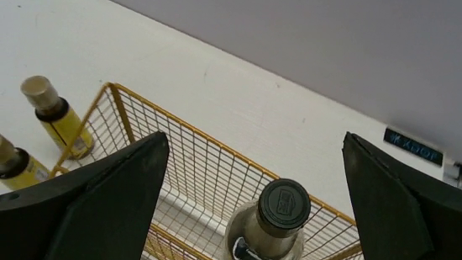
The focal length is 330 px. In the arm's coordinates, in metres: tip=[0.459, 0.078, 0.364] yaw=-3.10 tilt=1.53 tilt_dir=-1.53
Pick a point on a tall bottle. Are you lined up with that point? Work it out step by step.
Tall bottle: at (264, 238)
Where the gripper would land if lowered vertically: (232, 227)
Offset right in the image ≈ 0.020 m
Offset up in the image ≈ -0.016 m
Image right, in the arm's axes = (cos(yaw), sin(yaw)) = (cos(-3.10), sin(-3.10)) = (-0.999, -0.042)
Image up, in the arm's axes = (-sin(yaw), cos(yaw)) = (0.042, -0.999)
Move = offset right × image right + offset up × image up = 0.020 × (-0.999, -0.042) + (-0.016) × (0.042, -0.999) = (-0.021, 0.015) m
Target = tip + move = (0.459, 0.078) + (-0.021, 0.015) = (0.438, 0.093) m
Length of the move = √((-0.021)² + 0.015²) = 0.026 m
Lined up (within 0.02 m)? 0.026 ≥ 0.02, so no
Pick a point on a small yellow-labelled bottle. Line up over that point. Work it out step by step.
Small yellow-labelled bottle: at (21, 171)
Where the gripper would land if lowered vertically: (232, 227)
Offset right in the image ≈ -0.227 m
Offset up in the image ≈ 0.076 m
Image right, in the arm's axes = (cos(yaw), sin(yaw)) = (cos(-3.10), sin(-3.10)) = (-0.999, -0.042)
Image up, in the arm's axes = (-sin(yaw), cos(yaw)) = (0.042, -0.999)
Move = offset right × image right + offset up × image up = -0.227 × (-0.999, -0.042) + 0.076 × (0.042, -0.999) = (0.230, -0.066) m
Target = tip + move = (0.459, 0.078) + (0.230, -0.066) = (0.689, 0.012) m
Length of the move = √(0.230² + (-0.066)²) = 0.239 m
Lined up already (within 0.02 m)? 0.239 ≥ 0.02, so no
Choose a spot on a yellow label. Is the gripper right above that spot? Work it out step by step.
Yellow label: at (62, 129)
Where the gripper would land if lowered vertically: (232, 227)
Offset right in the image ≈ -0.214 m
Offset up in the image ≈ 0.141 m
Image right, in the arm's axes = (cos(yaw), sin(yaw)) = (cos(-3.10), sin(-3.10)) = (-0.999, -0.042)
Image up, in the arm's axes = (-sin(yaw), cos(yaw)) = (0.042, -0.999)
Move = offset right × image right + offset up × image up = -0.214 × (-0.999, -0.042) + 0.141 × (0.042, -0.999) = (0.220, -0.132) m
Target = tip + move = (0.459, 0.078) + (0.220, -0.132) = (0.679, -0.054) m
Length of the move = √(0.220² + (-0.132)²) = 0.257 m
Lined up (within 0.02 m)? 0.257 ≥ 0.02, so no
